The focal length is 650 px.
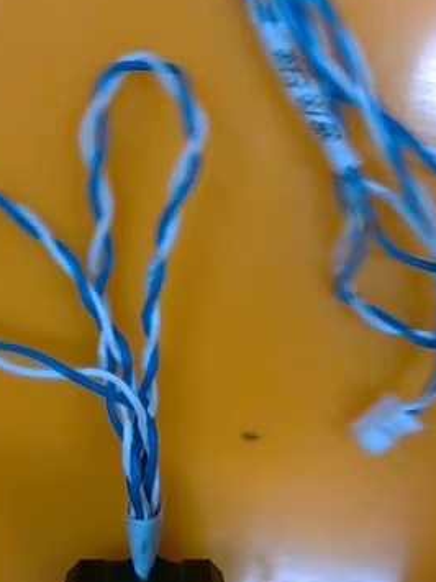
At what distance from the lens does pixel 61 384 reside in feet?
0.304

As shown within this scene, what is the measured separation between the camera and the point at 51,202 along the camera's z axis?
85mm

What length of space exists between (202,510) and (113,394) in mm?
25

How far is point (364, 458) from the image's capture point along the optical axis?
103 millimetres

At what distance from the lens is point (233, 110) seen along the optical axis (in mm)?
84

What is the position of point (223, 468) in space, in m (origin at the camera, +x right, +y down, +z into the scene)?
(0.001, 0.027, 0.100)

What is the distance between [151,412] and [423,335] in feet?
0.132

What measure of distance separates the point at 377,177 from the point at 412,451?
43 mm

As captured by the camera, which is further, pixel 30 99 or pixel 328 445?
pixel 328 445

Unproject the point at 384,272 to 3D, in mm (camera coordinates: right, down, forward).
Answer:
(23, -3, 93)

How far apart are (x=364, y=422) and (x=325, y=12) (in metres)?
0.057

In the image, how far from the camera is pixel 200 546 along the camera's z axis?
10.5 cm

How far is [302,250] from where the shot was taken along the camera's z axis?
0.091 m

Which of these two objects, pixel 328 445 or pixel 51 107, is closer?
pixel 51 107

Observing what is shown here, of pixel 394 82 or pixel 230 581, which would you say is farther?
pixel 230 581

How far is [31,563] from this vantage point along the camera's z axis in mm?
102

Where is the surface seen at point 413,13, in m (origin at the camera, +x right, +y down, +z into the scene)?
(0.025, -0.035, 0.083)

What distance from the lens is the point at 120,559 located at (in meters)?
0.104

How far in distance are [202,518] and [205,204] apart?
50 millimetres

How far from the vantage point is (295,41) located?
0.264ft

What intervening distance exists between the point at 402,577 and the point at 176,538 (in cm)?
3.8
